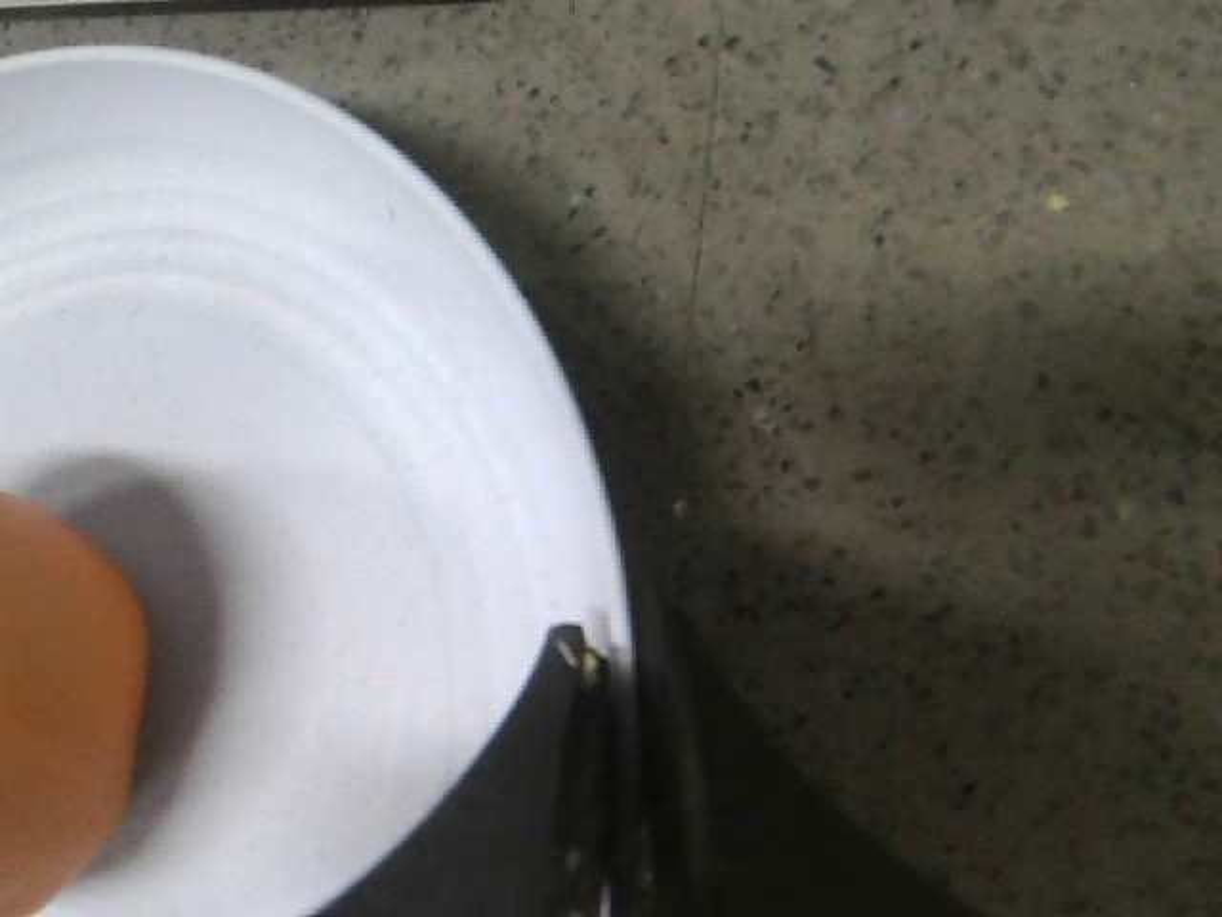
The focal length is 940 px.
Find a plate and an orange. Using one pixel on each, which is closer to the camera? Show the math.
Plate: at (281, 383), depth ≈ 16.5 cm
Orange: at (73, 639), depth ≈ 14.0 cm
Compare the depths: 14.0 < 16.5
Closer to the camera: orange
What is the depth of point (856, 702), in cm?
14.1
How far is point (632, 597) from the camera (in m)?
0.151
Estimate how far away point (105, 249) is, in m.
0.177
